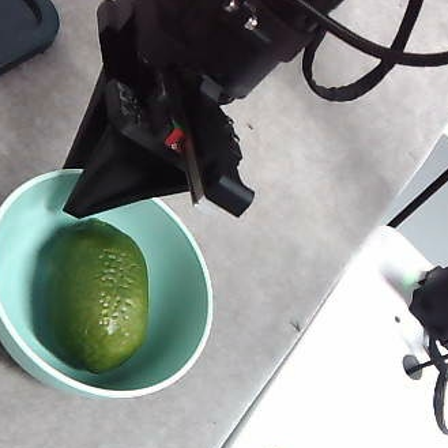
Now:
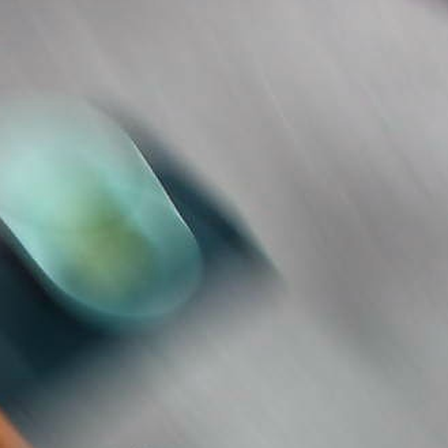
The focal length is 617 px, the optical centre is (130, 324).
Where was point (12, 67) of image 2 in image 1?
out of view
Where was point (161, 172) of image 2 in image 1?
out of view
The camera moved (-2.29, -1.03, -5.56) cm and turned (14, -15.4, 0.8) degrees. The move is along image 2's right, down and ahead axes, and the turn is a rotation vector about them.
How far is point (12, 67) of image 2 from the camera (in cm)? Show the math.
Match in image 1: out of view, so can't triangulate
Depth ≈ 54.1 cm
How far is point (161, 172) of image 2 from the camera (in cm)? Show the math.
Match in image 1: out of view, so can't triangulate
Depth ≈ 52.0 cm
